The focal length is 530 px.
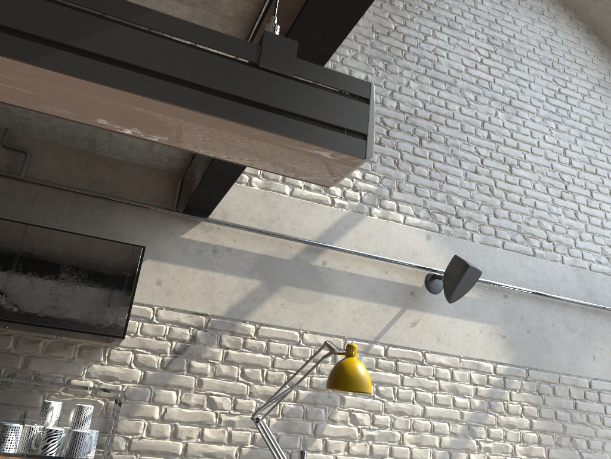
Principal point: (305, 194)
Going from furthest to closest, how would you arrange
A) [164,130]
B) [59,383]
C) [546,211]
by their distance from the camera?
1. [546,211]
2. [59,383]
3. [164,130]

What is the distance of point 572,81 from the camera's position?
15.2ft

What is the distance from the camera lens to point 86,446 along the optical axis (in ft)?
7.34

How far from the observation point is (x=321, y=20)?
138cm

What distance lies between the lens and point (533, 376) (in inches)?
138

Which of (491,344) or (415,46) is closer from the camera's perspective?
(491,344)

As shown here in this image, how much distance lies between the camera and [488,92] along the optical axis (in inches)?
165

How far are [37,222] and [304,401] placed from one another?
5.55 feet

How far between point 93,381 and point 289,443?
106 cm

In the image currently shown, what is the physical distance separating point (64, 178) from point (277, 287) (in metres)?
1.30

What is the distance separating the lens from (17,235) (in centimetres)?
227

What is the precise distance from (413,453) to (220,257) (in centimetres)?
158

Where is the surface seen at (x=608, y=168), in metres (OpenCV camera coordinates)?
(2.56, -0.23, 4.46)

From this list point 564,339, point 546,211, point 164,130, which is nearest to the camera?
point 164,130

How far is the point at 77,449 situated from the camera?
2.20 metres

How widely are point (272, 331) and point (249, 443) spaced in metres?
0.58

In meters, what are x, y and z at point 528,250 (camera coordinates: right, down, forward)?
(1.63, 0.40, 3.84)

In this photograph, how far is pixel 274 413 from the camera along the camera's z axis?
281 centimetres

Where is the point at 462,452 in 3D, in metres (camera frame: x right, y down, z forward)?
(0.94, 1.53, 3.16)

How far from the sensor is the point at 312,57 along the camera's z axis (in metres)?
1.53

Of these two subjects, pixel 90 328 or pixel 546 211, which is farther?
pixel 546 211

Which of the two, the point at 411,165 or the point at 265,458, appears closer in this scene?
the point at 265,458

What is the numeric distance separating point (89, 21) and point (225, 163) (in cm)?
169
